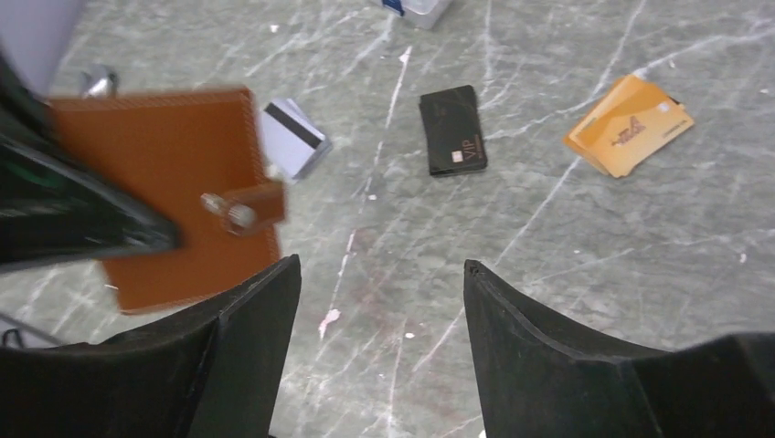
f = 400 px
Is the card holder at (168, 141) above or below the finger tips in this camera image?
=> The card holder at (168, 141) appears above the finger tips in the camera image.
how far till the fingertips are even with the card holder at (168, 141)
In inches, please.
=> The card holder at (168, 141): 1.9 inches.
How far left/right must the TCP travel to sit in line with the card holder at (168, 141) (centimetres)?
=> Close to 8.9 centimetres left.
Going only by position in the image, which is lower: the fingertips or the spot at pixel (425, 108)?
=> The fingertips are lower in the image.
